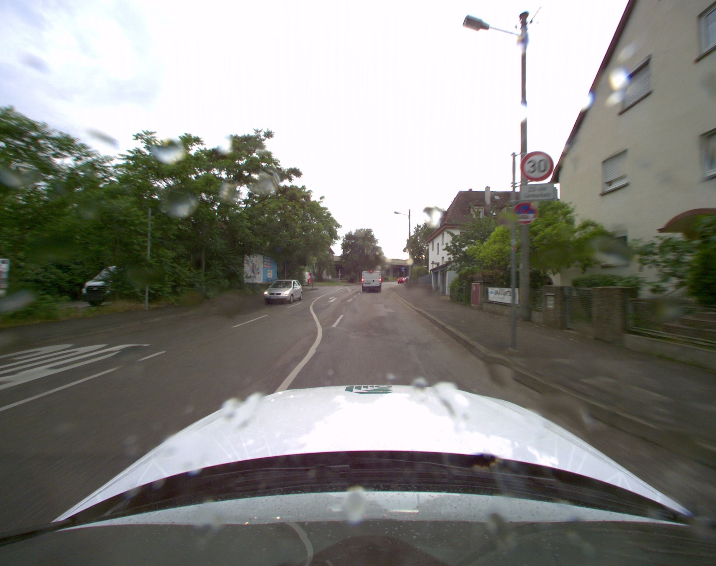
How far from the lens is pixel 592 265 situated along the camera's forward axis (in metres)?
10.3

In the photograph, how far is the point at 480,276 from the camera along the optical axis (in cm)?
1337

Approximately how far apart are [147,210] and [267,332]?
350 inches

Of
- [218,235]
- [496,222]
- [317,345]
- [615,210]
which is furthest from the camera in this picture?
[496,222]

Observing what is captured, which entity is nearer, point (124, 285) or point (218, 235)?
point (124, 285)

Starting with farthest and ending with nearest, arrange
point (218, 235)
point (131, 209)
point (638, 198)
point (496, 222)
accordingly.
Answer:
1. point (496, 222)
2. point (218, 235)
3. point (131, 209)
4. point (638, 198)

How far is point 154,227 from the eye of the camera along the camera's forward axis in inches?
519

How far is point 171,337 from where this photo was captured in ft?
24.9

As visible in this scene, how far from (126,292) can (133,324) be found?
301 cm

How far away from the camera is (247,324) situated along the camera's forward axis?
382 inches

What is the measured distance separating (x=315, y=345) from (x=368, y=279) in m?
22.8

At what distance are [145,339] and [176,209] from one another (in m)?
6.93

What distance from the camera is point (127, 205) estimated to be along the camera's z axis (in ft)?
35.5

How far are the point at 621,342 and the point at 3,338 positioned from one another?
43.9 feet

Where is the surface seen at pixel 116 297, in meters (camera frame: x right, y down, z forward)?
(-9.88, 0.57, 12.00)

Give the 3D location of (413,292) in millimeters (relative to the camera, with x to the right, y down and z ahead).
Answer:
(5526, 884, 28156)

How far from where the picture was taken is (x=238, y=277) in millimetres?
21406

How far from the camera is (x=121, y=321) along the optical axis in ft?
31.1

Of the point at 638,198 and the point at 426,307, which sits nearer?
the point at 638,198

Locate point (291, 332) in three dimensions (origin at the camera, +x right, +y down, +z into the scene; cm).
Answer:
(-184, 136, 813)

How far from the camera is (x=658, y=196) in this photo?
849 centimetres

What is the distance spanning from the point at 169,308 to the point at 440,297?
53.7 feet

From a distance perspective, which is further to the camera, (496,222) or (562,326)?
(496,222)
